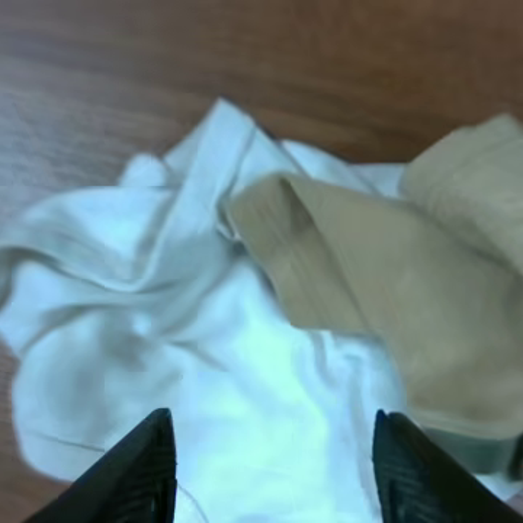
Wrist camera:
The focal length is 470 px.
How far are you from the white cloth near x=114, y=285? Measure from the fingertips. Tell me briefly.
Distance is 0.086 m.
